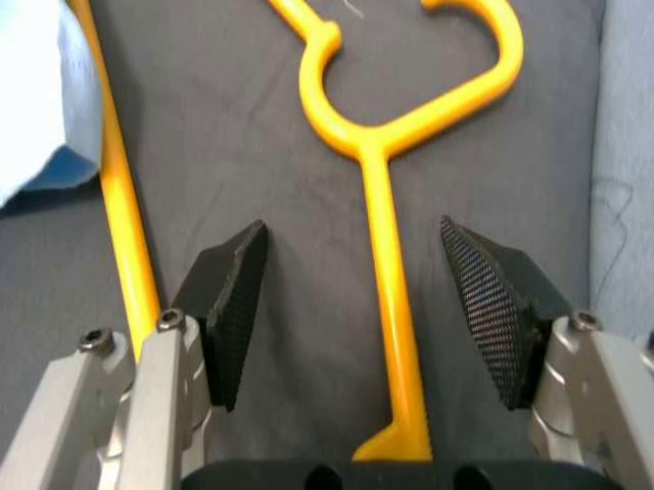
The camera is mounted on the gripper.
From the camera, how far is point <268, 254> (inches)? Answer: roughly 6.0 in
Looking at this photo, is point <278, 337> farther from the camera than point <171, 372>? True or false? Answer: true
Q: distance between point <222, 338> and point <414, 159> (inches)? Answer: roughly 4.5 in
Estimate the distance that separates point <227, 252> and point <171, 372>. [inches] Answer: roughly 1.8 in
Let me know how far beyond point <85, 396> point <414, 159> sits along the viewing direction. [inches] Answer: roughly 3.6 in
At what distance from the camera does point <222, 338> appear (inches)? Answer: roughly 3.6 in
